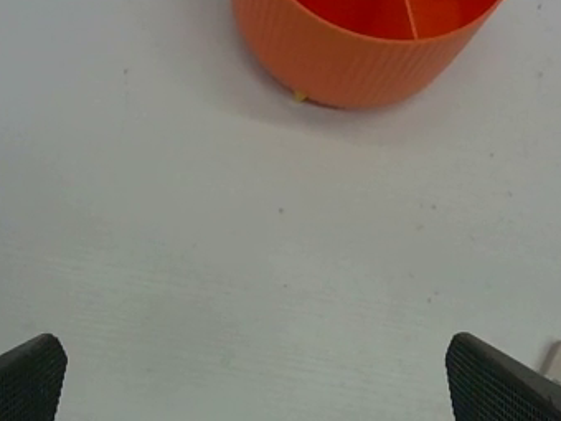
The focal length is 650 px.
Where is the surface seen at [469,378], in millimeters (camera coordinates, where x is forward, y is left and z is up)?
(131, -39, -35)

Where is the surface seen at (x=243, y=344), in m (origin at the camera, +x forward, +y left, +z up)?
(0.352, 0.021, -0.074)

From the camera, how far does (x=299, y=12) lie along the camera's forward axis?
12.42 inches

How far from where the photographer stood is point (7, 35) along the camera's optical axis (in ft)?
1.271

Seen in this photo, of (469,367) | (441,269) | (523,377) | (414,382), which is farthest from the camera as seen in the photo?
(441,269)

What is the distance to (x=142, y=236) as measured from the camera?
0.362 metres

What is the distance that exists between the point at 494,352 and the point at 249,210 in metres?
0.261

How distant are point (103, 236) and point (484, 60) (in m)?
0.271

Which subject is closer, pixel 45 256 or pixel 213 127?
pixel 45 256

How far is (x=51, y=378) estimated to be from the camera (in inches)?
5.62

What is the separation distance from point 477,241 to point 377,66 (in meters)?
0.132

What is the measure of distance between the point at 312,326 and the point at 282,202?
0.075m

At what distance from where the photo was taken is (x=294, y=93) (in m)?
0.381

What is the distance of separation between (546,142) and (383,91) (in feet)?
0.444

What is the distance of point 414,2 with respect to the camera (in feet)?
1.337

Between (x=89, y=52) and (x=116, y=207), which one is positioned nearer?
(x=116, y=207)

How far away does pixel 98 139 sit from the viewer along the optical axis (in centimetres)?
37.6

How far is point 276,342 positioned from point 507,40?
259 millimetres

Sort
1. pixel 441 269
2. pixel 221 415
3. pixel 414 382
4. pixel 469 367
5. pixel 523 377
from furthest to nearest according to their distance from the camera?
pixel 441 269
pixel 414 382
pixel 221 415
pixel 469 367
pixel 523 377

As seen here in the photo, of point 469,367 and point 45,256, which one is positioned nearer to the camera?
point 469,367

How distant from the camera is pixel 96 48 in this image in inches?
15.49

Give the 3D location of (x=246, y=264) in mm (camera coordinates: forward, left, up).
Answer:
(366, 19, -31)

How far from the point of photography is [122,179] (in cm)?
37.1
